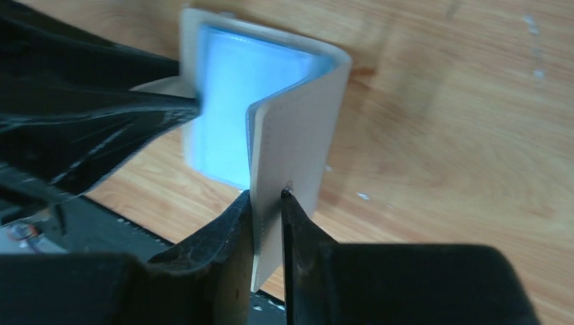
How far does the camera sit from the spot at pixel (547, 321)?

7.1 in

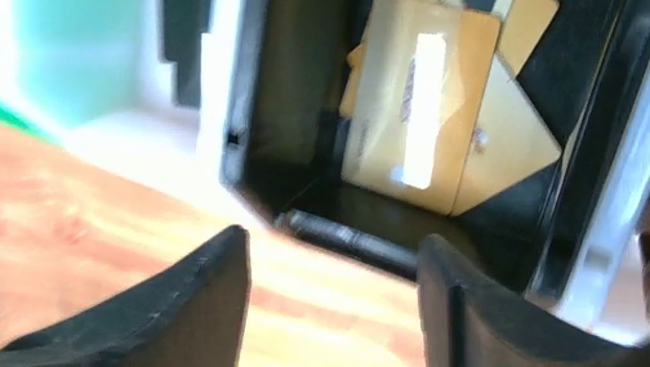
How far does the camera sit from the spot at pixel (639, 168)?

5.4 in

